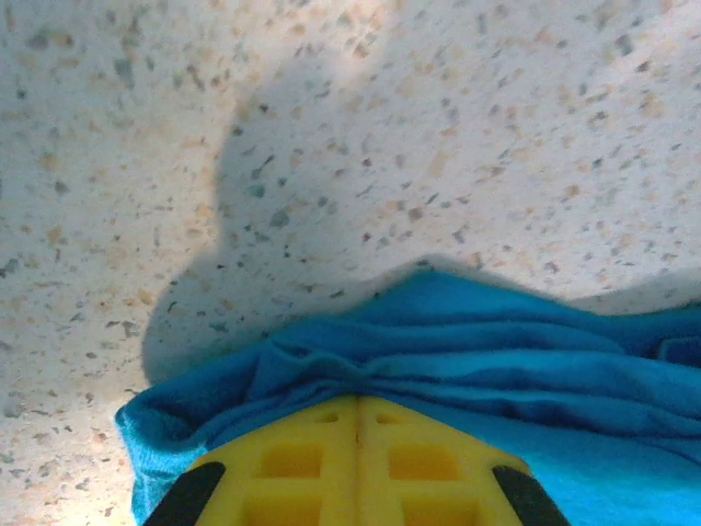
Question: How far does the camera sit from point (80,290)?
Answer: The camera is separated from point (80,290) by 79 mm.

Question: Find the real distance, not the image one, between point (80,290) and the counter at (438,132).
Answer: The direct distance between point (80,290) and the counter at (438,132) works out to 76 mm.

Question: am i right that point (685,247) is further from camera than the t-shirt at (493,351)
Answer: Yep.

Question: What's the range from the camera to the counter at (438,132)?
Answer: From where the picture was taken, the counter at (438,132) is about 87 mm away.

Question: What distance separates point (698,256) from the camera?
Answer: Along the camera's viewing axis, point (698,256) is 121 mm out.

